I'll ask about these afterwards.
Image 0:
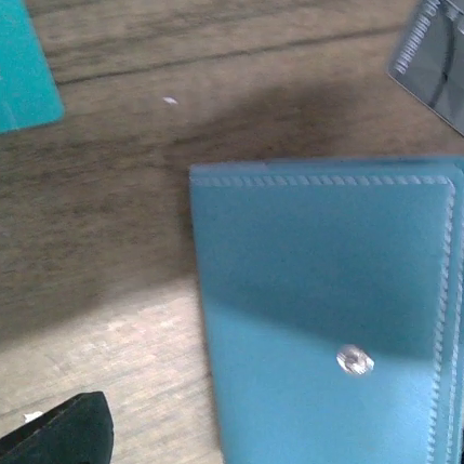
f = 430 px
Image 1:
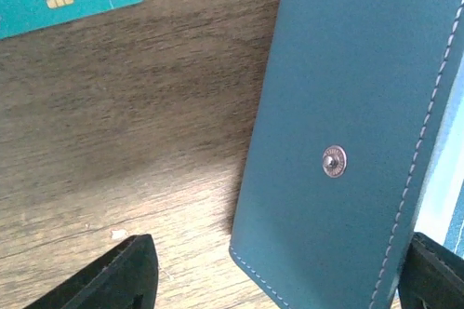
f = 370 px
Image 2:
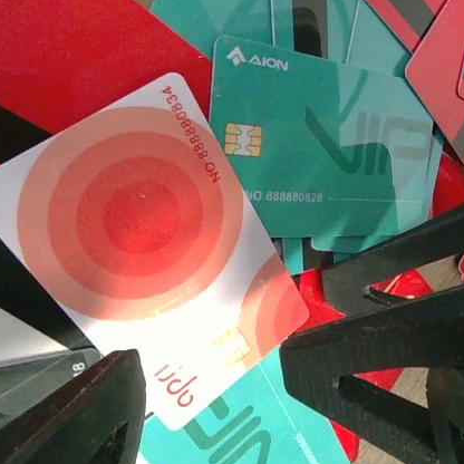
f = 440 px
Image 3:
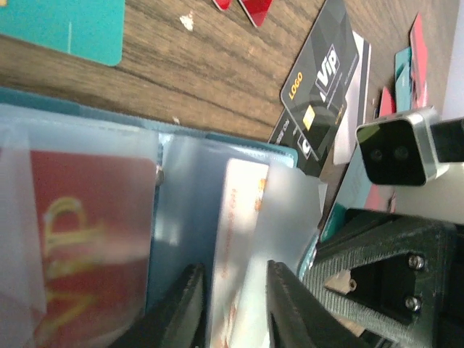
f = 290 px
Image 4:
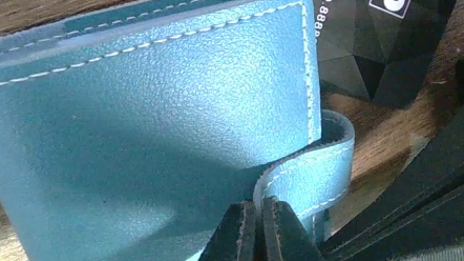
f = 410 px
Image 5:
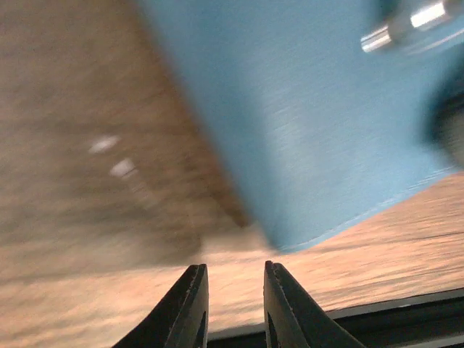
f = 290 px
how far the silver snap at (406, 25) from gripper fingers 9.0 cm
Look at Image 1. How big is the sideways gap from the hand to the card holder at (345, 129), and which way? right by 1.9 cm
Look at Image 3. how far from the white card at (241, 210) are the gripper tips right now 2.5 cm
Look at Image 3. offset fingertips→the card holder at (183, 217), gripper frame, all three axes left by 1.6 cm; up by 2.4 cm; forward by 0.1 cm
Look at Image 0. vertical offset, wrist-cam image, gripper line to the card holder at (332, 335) up by 0.4 cm
